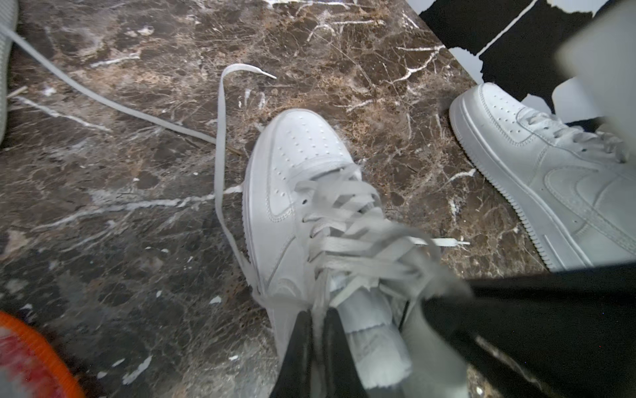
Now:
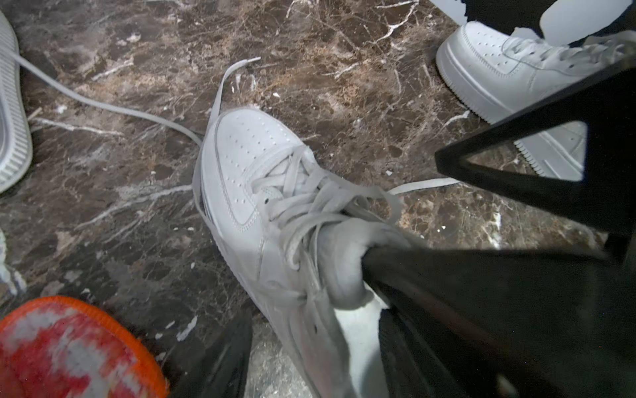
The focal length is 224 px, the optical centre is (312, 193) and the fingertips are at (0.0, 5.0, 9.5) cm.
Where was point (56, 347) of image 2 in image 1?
out of view
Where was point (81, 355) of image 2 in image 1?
[2, 389]
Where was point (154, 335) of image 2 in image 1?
[97, 373]
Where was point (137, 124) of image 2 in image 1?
[129, 123]
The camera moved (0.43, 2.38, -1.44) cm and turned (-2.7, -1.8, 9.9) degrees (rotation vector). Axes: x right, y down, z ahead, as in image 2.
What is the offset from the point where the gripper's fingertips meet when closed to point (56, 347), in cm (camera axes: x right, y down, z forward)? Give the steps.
In image 1: out of view, so can't triangulate
Depth ~ 14.9 cm
Right of the camera ~ -17.1 cm
Down from the camera ~ 9.7 cm
From the fingertips = (right, down, depth) - fingertips = (-17.1, 9.7, 14.9) - (0.0, 5.0, 9.5) = (-17.1, 4.7, 5.4) cm
If I closed now, would that point be between the fingertips? no
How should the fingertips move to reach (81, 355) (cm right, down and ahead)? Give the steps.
In image 1: (2, 389)
Lens distortion: small, but non-square pixels can throw off triangulation
Depth ~ 15.0 cm
Right of the camera ~ -15.6 cm
Down from the camera ~ 10.3 cm
From the fingertips = (right, down, depth) - fingertips = (-15.6, 10.3, 15.0) - (0.0, 5.0, 9.5) = (-15.6, 5.3, 5.5) cm
If I closed now, would that point be between the fingertips? no
